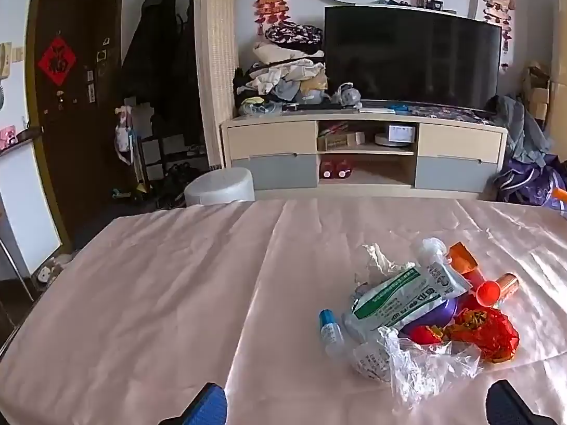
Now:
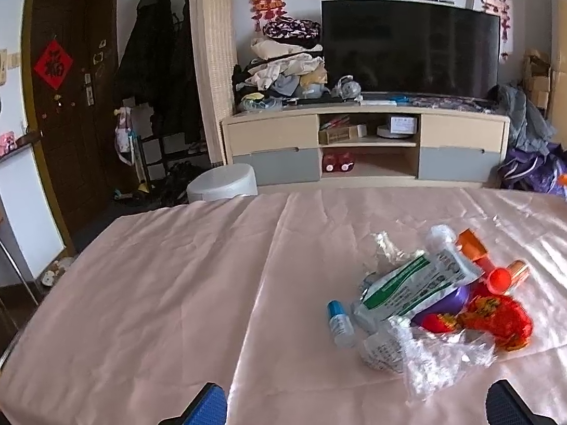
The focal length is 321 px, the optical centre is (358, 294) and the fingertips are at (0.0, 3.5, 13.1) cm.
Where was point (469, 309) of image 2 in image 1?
[457, 322]
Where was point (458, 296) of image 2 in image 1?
[447, 309]
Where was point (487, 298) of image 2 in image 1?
[474, 311]
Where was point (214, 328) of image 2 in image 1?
[209, 333]
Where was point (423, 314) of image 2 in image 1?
[411, 325]
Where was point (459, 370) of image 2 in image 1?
[445, 380]
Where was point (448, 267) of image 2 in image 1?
[438, 280]
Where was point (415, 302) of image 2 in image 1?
[405, 313]
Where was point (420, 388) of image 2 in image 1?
[406, 397]
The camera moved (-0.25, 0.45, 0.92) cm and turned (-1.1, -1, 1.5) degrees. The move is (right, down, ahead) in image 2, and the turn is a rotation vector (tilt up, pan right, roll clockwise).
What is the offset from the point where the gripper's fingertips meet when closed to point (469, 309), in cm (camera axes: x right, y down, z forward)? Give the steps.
Same point in image 1: (457, 322)
Lens distortion: small
Without the rotation = (457, 322) rotated by (1.1, 1, -1.5) degrees = (464, 313)
Disparity in x = 464 - 469 = -5 px, too small to triangulate
Depth by eye ≈ 28.0 cm
Right of the camera ≈ 10.2 cm
Down from the camera ≈ 1.4 cm
Offset = (right, down, depth) - fingertips = (10.2, 1.4, 28.0) - (0.0, 3.5, 13.1) = (10.2, -2.1, 14.9) cm
Between the fingers? no
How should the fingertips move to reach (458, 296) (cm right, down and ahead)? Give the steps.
Same point in image 1: (447, 309)
Lens distortion: small
Without the rotation = (447, 309) rotated by (1.1, 1, -1.5) degrees = (453, 300)
Disparity in x = 453 - 458 = -5 px, too small to triangulate
Depth by eye ≈ 29.7 cm
Right of the camera ≈ 9.6 cm
Down from the camera ≈ 0.2 cm
Offset = (right, down, depth) - fingertips = (9.6, 0.2, 29.7) - (0.0, 3.5, 13.1) = (9.6, -3.3, 16.6) cm
Between the fingers? no
